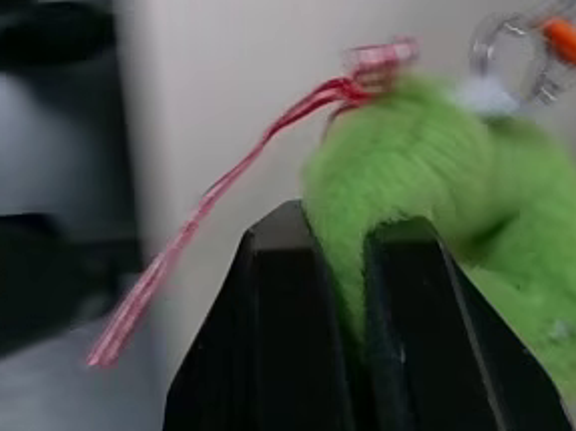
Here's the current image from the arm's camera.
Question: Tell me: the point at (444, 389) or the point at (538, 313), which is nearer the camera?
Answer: the point at (444, 389)

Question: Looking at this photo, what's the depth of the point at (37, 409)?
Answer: about 82.1 centimetres

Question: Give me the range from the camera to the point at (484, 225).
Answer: about 10.3 centimetres

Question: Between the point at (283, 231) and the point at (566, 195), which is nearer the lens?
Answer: the point at (283, 231)

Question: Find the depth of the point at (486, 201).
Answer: about 10.2 centimetres

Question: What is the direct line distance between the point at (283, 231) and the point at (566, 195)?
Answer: about 4.3 centimetres

